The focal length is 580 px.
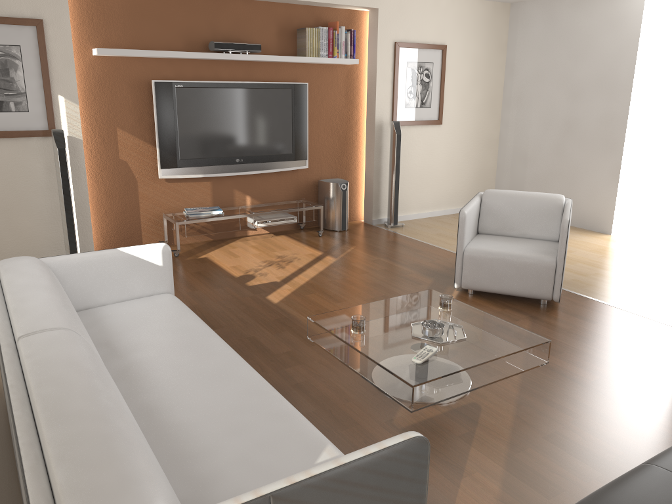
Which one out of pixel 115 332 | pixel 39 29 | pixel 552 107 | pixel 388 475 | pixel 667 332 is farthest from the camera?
pixel 552 107

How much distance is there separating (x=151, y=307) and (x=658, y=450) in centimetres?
251

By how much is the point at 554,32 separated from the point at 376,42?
2099 millimetres

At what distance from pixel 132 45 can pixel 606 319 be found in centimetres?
443

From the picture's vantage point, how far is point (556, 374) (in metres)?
3.21

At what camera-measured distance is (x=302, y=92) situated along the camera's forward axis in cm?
599

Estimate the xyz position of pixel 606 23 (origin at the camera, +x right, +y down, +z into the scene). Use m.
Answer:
(2.81, -2.37, 6.04)

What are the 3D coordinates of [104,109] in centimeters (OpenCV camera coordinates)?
(-203, -124, 510)

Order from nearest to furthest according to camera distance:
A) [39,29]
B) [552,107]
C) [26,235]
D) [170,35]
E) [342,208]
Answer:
[39,29], [26,235], [170,35], [342,208], [552,107]

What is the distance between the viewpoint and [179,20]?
526 centimetres

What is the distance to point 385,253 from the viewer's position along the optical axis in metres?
5.52

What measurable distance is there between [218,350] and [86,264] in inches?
38.8

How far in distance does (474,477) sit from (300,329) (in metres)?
1.67

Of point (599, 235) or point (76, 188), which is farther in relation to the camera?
point (599, 235)

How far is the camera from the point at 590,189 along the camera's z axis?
646 centimetres

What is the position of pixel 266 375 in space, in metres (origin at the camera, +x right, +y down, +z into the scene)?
(-0.38, 0.67, 3.16)

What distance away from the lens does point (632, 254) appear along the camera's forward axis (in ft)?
18.3

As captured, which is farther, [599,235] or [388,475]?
[599,235]

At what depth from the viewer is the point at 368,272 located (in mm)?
4962

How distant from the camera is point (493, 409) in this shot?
113 inches

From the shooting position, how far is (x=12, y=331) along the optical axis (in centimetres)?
214

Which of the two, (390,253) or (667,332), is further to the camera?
(390,253)

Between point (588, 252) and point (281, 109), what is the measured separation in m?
3.35
